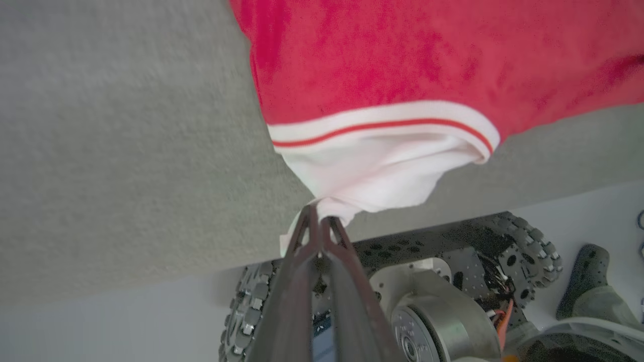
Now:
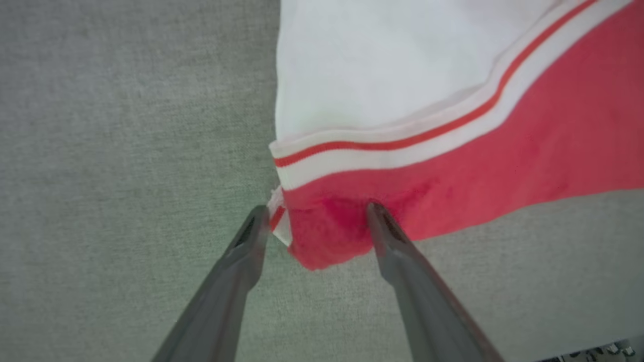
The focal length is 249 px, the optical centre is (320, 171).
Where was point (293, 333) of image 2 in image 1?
[229, 137]
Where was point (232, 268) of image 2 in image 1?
on the gripper
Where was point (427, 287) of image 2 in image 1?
on the gripper
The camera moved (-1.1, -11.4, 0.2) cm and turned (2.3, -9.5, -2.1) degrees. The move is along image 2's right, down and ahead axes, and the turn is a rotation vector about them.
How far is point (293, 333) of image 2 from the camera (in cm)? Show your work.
Same point in image 1: (229, 137)
Lens distortion: small
Corrected for the turn = (229, 137) rotated by (-2.3, 9.5, 2.1) degrees = (275, 146)
Disparity in y = 146 - 333 = -187 px
Pixels from centre = 146 - 171 = -25 px
Depth = (focal length × move down - pixels from centre × move ahead) / disparity = (249 × (-11.4) - (-25) × 0.2) / (-187) = (-2838.6 - (-5)) / (-187) = -2833.6 / (-187) = 15.2 cm
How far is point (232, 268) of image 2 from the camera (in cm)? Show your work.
Same point in image 1: it moves with the camera, so can't triangulate
Estimated depth ≈ 7.3 cm
